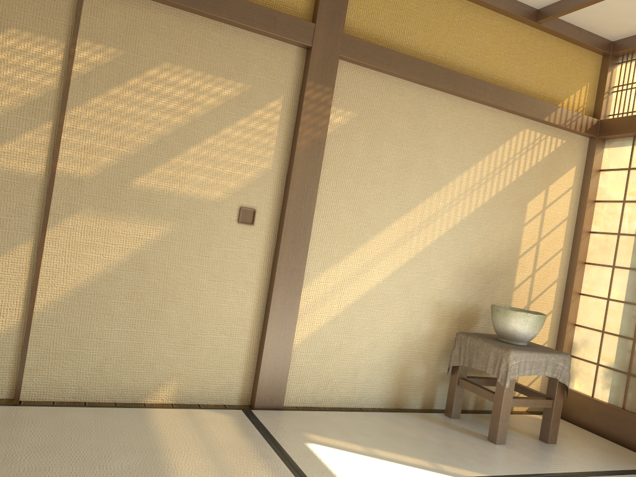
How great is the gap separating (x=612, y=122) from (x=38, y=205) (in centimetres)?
406

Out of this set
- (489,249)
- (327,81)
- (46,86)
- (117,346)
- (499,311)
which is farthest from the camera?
(489,249)

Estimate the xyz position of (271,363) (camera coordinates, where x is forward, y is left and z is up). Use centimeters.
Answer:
(336, 29, -76)

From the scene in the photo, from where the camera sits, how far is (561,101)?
169 inches

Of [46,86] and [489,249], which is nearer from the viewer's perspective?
[46,86]

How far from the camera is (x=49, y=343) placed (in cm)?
292

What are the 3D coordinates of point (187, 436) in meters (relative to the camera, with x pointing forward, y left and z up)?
(2.75, 0.65, -0.99)

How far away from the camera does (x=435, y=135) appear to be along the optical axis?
383cm

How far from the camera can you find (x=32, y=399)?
9.55 ft

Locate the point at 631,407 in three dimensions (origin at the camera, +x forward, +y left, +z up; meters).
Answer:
(3.89, -2.21, -1.19)

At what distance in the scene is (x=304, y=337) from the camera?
3524 mm

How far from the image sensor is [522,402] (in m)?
3.46

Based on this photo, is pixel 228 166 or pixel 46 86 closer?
pixel 46 86

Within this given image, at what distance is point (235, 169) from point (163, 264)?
691mm

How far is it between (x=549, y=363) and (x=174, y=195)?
254cm

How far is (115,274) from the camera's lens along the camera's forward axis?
9.97 feet

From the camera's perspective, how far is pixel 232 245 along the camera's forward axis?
130 inches

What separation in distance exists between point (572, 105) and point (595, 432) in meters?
2.49

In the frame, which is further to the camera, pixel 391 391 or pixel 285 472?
pixel 391 391

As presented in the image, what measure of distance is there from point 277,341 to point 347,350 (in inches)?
21.2

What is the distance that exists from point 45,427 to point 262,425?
110 centimetres

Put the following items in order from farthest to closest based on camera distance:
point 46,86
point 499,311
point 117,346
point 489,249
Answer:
point 489,249, point 499,311, point 117,346, point 46,86

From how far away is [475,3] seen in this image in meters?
3.89
